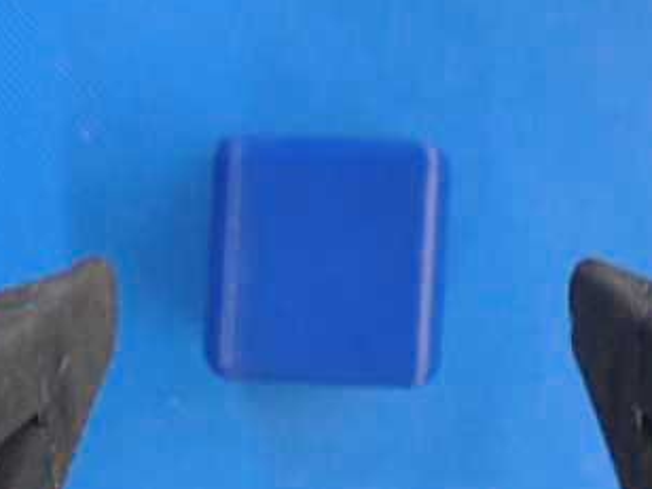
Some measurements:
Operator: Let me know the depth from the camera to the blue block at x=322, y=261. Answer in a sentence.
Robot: In camera coordinates, the blue block at x=322, y=261 has a depth of 22.1 cm.
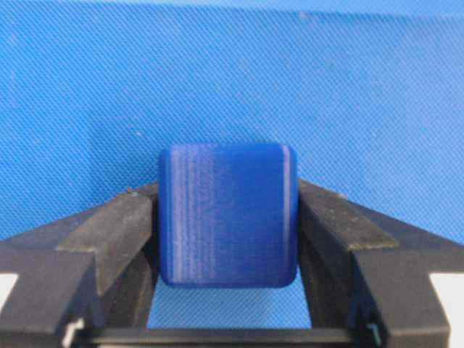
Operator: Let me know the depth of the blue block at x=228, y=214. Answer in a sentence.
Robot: In camera coordinates, the blue block at x=228, y=214 has a depth of 12.9 cm.
